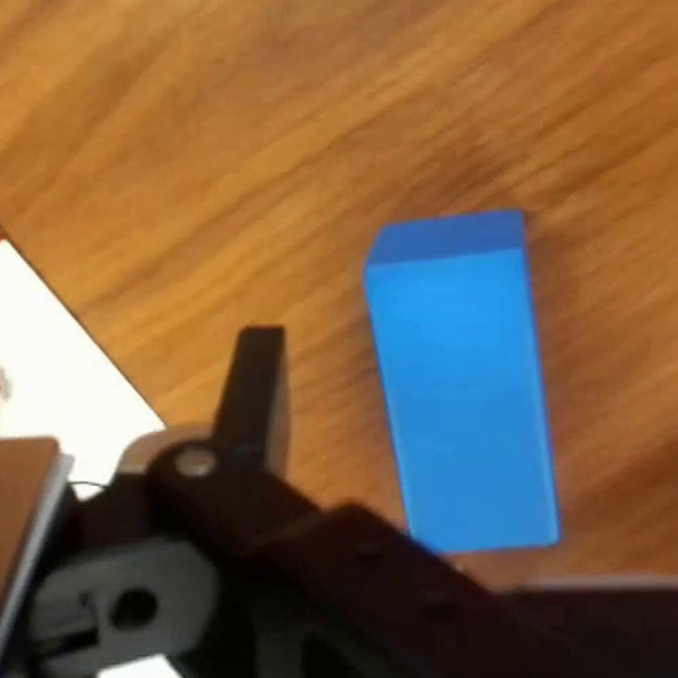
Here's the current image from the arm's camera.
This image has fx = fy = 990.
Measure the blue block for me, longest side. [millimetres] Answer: 64
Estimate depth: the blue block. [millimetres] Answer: 179
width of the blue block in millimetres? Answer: 29
